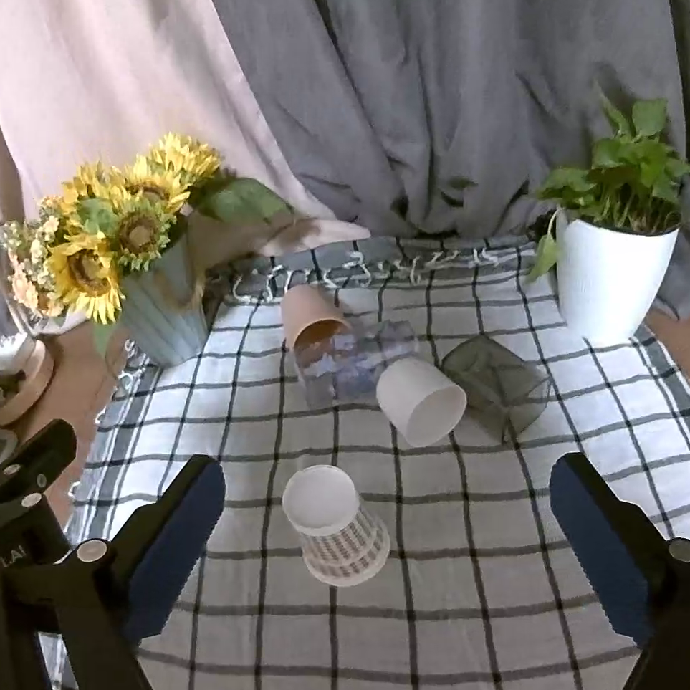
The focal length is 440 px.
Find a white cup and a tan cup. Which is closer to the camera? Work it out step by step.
White cup: at (421, 402), depth ≈ 37.1 cm
Tan cup: at (309, 318), depth ≈ 46.6 cm
Compare the depths: 37.1 < 46.6
Answer: white cup
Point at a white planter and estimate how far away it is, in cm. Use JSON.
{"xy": [608, 273], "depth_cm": 40.8}
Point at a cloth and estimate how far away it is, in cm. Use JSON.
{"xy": [481, 654], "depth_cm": 25.7}
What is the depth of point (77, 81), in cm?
39.6
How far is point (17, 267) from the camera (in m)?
0.346
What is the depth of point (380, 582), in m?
0.314
